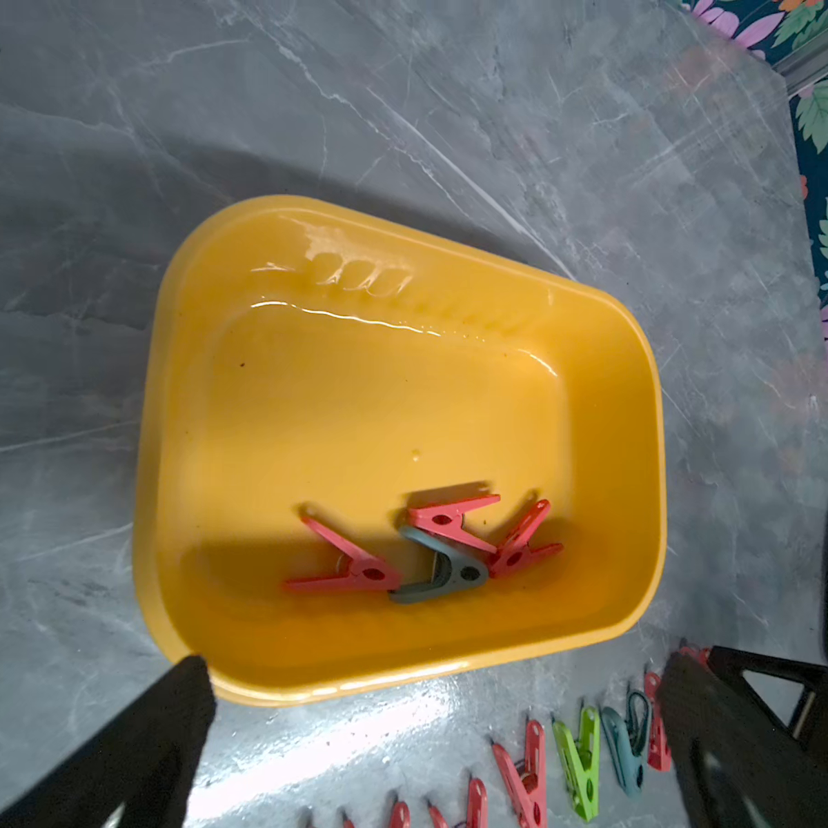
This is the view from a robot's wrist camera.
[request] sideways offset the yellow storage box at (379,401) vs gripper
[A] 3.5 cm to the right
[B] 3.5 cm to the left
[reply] B
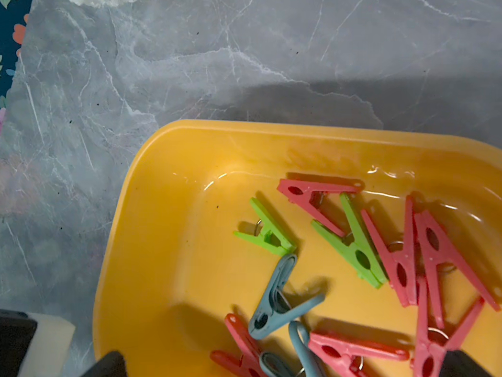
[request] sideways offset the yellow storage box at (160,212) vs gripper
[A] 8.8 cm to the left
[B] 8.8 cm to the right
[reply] A
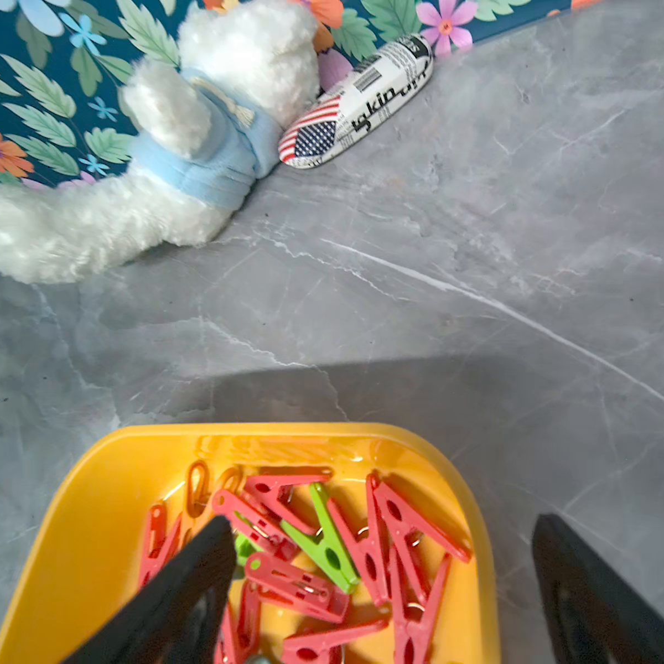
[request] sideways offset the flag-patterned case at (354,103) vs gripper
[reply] 1.9 cm to the left
